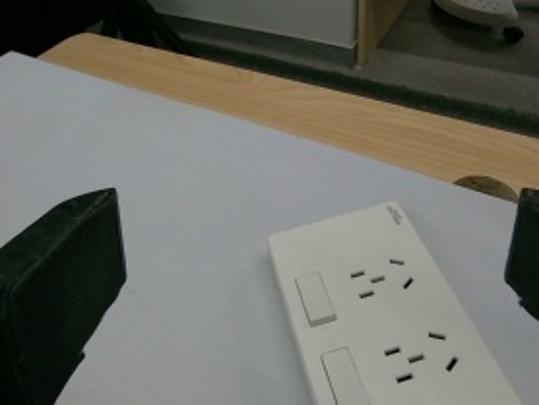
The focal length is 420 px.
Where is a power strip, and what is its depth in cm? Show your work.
Location: (392, 349)
Edge pixels: (298, 351), (458, 302)
Apparent size = sqrt((458 - 298)^2 + (351 - 302)^2) = 167 px
True size: about 8.4 cm
Depth = focal length * true size / apparent size = 420 * 8.4 / 167 = 21.1 cm
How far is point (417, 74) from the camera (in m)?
1.443
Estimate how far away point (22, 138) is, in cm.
39.1
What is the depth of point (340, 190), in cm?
30.4
